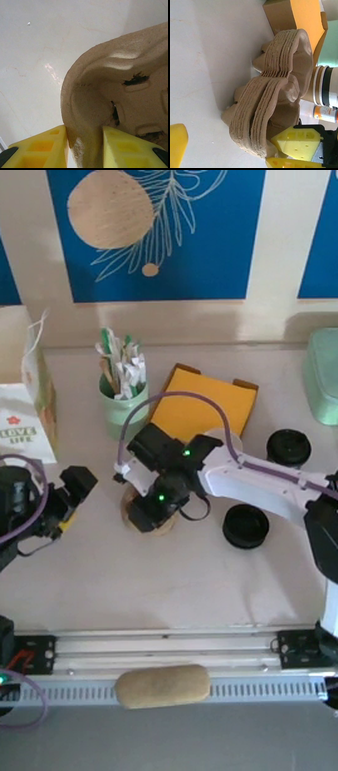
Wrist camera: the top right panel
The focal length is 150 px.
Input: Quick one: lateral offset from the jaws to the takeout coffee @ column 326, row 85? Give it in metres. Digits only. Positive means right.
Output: +0.124
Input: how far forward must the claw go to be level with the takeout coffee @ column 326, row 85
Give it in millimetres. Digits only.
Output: 184
